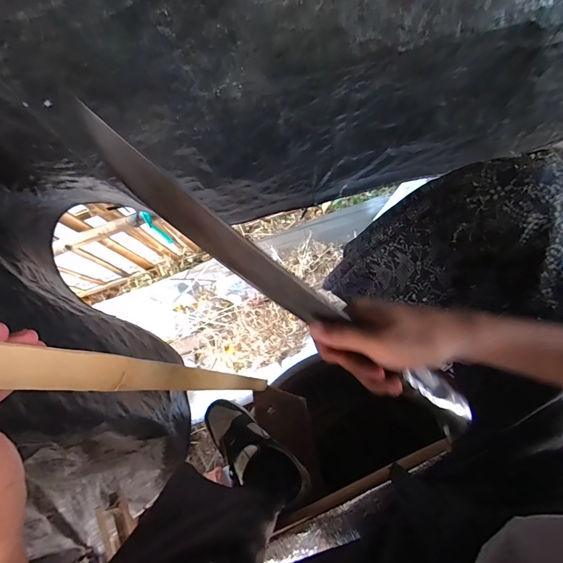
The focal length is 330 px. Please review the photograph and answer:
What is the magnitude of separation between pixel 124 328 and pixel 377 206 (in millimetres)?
892

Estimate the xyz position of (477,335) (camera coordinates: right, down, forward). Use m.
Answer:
(0.142, 0.040, 0.237)

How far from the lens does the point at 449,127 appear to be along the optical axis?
590mm

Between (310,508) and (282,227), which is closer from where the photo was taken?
(310,508)

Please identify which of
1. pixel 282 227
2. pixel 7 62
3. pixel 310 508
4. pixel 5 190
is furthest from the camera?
pixel 282 227

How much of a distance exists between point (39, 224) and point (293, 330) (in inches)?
28.23

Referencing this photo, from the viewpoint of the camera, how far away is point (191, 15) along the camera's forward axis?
329 mm

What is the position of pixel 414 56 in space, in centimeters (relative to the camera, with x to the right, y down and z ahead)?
(17.2, -29.1, 42.4)

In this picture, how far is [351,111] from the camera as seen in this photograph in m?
0.518

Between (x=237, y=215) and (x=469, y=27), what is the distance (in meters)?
0.476

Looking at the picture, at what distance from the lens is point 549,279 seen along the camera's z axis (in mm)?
304

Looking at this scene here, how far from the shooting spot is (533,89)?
0.519 metres

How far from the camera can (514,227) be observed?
30.8cm

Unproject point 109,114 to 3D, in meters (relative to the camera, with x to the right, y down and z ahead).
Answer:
(-0.199, -0.194, 0.379)

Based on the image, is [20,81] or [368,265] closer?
[20,81]

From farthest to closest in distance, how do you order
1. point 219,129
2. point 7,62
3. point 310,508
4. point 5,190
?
point 5,190, point 310,508, point 219,129, point 7,62

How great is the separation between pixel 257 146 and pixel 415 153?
0.334m

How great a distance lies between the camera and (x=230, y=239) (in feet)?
0.753

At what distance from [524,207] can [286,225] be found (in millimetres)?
1040

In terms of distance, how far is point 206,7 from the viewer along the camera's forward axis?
0.327 meters

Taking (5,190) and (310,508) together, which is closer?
(310,508)

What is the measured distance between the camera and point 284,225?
131.2 cm

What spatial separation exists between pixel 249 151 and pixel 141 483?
78.4 cm
